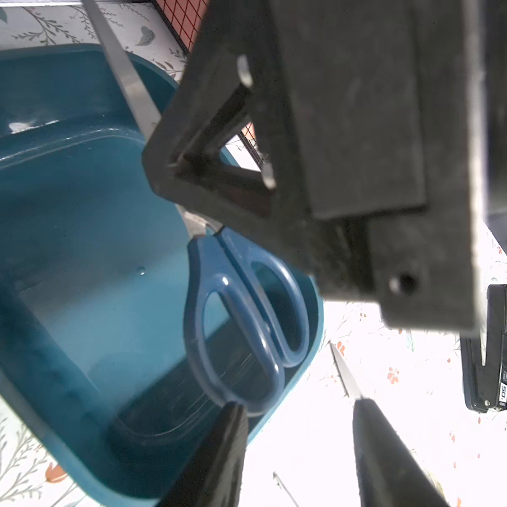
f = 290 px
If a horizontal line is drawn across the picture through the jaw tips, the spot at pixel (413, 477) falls below it.
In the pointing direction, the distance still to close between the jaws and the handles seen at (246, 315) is 30 millimeters.
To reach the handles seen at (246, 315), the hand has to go left.
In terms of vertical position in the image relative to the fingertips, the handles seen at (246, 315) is further up.
